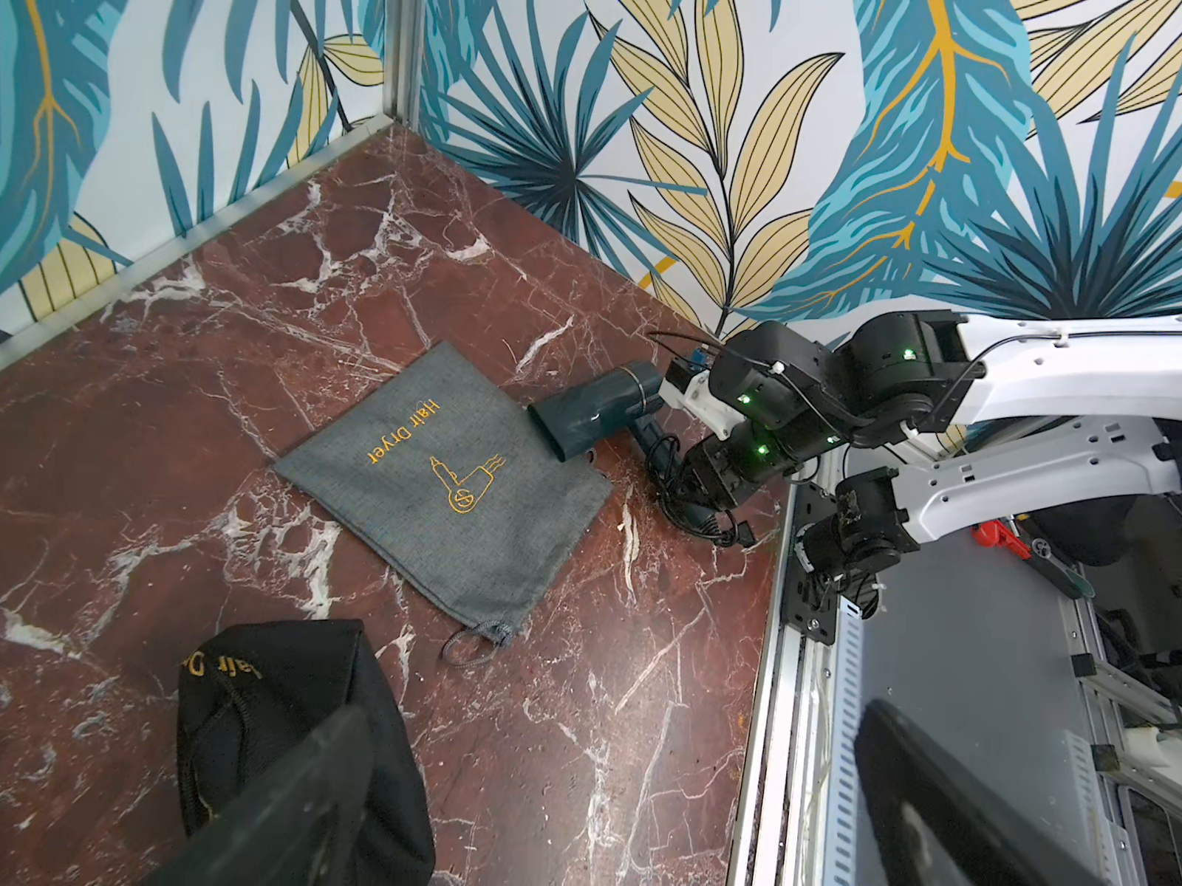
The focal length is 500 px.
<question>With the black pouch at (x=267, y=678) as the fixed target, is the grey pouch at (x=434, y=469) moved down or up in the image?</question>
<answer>Down.</answer>
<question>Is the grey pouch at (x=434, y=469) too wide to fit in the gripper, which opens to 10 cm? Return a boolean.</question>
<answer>True</answer>
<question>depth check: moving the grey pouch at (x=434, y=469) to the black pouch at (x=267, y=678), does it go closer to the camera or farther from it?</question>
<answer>Closer.</answer>
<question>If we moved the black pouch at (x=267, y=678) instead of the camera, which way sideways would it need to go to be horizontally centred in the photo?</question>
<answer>Right.</answer>
